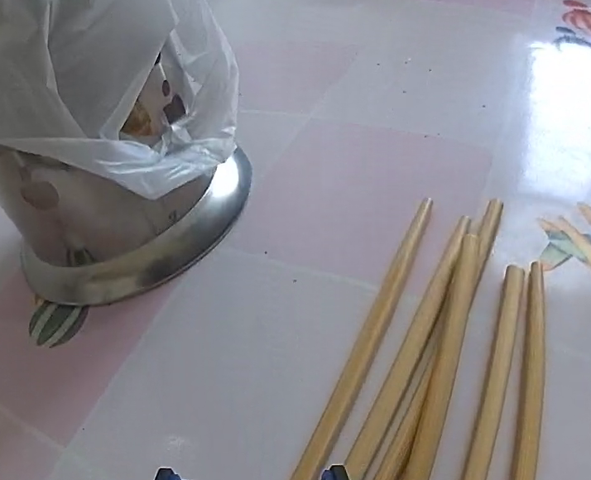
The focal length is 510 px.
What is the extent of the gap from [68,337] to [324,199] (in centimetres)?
12.0

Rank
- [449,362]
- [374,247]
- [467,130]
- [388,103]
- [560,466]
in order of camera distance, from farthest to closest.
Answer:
[388,103]
[467,130]
[374,247]
[449,362]
[560,466]

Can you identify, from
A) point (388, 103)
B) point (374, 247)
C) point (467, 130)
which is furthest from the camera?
point (388, 103)

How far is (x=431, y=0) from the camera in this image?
0.38 metres

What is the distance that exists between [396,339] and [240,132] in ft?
0.50

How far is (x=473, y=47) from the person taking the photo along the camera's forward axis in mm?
304

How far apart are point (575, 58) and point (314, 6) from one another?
207 mm

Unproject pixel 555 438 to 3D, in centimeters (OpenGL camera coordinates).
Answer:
(7.8, -5.4, -12.8)

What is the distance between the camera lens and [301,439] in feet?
0.47

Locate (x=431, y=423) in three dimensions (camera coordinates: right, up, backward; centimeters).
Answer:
(3.9, -4.9, -13.2)

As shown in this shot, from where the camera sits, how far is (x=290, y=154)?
9.60 inches

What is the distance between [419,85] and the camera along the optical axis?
10.78 inches

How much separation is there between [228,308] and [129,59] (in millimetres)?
94

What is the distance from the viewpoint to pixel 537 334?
149 mm

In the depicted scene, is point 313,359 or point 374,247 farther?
point 374,247

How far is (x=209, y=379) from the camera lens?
163 millimetres

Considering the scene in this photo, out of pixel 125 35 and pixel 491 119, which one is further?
pixel 491 119

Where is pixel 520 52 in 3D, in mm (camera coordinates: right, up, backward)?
(144, 129, -294)

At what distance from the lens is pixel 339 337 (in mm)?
166

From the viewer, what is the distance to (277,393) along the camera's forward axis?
0.15 meters

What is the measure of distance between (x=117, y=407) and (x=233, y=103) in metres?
0.12

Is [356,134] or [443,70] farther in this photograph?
[443,70]

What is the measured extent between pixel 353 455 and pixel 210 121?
13.1cm
